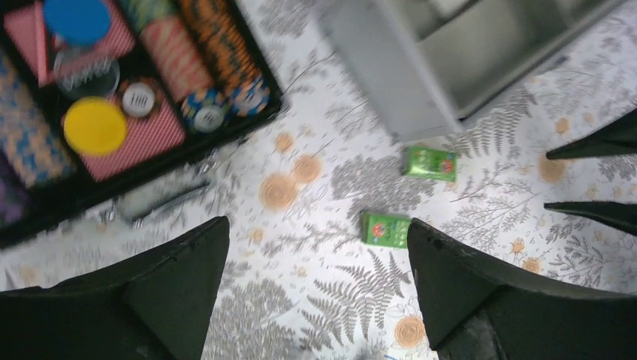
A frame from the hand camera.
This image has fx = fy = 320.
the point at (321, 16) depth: 356 millimetres
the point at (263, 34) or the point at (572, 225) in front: the point at (263, 34)
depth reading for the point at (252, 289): 355 millimetres
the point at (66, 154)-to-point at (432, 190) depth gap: 111 millimetres
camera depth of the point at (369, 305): 385 millimetres
